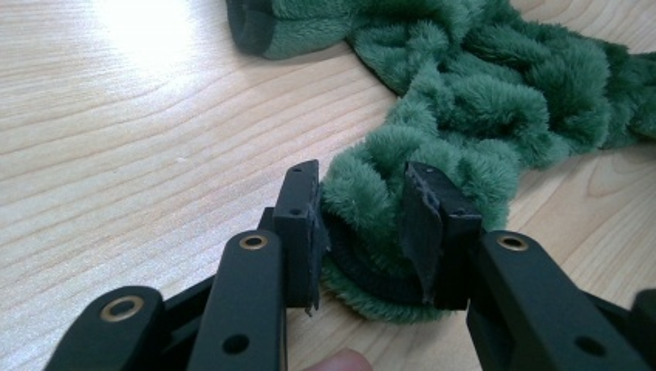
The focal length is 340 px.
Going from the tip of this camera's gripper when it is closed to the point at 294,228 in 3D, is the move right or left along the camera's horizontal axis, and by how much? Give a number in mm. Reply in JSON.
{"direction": "left", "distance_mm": 17}

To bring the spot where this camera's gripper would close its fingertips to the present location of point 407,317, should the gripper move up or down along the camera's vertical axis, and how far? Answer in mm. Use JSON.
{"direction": "down", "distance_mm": 29}

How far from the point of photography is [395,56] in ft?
0.517

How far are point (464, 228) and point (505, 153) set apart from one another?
6.1 cm

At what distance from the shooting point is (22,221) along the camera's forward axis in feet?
0.299

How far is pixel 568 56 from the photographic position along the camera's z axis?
145 mm

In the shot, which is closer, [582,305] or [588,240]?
[582,305]

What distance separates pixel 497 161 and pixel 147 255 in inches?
4.29

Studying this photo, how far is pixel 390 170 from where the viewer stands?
0.337 feet

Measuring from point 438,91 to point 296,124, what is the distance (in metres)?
0.056

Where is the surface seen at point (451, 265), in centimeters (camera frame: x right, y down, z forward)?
(2.7, 1.8, 7.5)

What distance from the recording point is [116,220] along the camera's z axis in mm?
98

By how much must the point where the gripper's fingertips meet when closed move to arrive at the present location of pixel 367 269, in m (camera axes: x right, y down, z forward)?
(0.001, 0.015, -0.023)

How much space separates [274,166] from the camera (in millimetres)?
121

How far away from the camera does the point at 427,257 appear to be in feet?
0.262

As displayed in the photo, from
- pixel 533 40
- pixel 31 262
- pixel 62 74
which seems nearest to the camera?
pixel 31 262

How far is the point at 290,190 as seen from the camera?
83 mm

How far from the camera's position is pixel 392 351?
0.319ft

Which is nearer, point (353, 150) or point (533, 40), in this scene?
point (353, 150)

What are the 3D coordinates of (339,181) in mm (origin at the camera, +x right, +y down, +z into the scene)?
(3, -1, 96)

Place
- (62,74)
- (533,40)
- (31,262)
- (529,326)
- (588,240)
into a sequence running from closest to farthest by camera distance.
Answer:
1. (529,326)
2. (31,262)
3. (62,74)
4. (588,240)
5. (533,40)

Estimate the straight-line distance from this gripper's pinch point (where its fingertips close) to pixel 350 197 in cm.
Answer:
2.0

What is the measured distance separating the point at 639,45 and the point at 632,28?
0.027 metres

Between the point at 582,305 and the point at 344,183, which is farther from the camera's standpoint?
the point at 344,183

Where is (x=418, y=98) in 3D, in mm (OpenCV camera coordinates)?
(34, -33, 126)

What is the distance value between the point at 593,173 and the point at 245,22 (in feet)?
0.586
